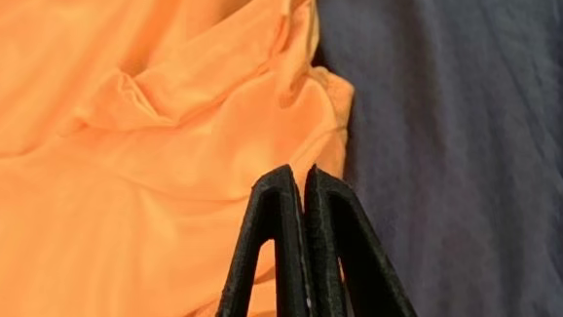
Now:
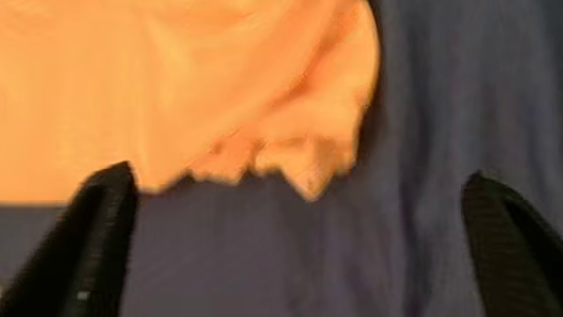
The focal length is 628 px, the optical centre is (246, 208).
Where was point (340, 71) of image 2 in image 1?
hidden
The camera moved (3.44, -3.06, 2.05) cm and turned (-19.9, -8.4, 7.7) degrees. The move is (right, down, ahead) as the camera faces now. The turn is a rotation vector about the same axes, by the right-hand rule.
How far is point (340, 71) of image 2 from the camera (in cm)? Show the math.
In image 1: hidden, so can't triangulate
Depth ≈ 26.6 cm
